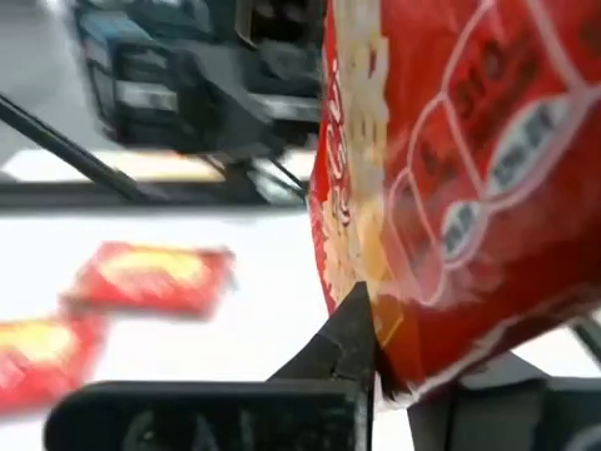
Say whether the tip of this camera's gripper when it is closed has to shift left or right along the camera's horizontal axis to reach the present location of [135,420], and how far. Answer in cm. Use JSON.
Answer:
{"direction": "left", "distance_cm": 3.5}

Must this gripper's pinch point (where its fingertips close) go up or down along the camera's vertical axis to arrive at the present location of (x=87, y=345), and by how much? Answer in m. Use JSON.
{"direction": "down", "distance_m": 0.086}

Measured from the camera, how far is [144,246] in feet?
1.617

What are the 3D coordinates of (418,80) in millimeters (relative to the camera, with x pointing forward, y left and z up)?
(68, -21, 25)

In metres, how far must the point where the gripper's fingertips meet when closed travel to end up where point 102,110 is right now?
0.193

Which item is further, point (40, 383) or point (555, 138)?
point (40, 383)

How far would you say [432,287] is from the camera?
0.066 meters

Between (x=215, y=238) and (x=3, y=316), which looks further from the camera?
(x=215, y=238)

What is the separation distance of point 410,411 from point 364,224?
43 millimetres

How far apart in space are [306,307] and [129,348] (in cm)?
17.0

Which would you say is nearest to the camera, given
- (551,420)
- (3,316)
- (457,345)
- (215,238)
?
(551,420)

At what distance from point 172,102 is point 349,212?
155mm

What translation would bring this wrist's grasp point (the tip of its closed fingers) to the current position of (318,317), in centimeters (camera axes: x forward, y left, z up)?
(30.9, 0.1, -7.6)

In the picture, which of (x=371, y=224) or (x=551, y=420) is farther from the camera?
(x=371, y=224)

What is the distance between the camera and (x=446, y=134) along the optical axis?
6.1cm

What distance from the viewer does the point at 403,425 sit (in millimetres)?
321

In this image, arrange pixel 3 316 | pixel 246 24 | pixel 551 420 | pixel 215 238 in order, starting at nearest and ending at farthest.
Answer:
pixel 551 420, pixel 246 24, pixel 3 316, pixel 215 238

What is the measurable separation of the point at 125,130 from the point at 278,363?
9.37 inches

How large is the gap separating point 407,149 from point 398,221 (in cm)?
1.4

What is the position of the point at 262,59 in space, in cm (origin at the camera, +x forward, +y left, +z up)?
(25.5, 2.3, 10.4)

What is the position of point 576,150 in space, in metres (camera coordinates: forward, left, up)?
(0.039, -0.029, 0.008)

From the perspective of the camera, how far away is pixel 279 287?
0.453 m

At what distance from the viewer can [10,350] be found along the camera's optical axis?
14.26 inches

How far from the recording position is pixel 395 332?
81 mm

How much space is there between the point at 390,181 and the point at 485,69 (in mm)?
33

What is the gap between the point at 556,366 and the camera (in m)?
0.361

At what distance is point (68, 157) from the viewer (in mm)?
524
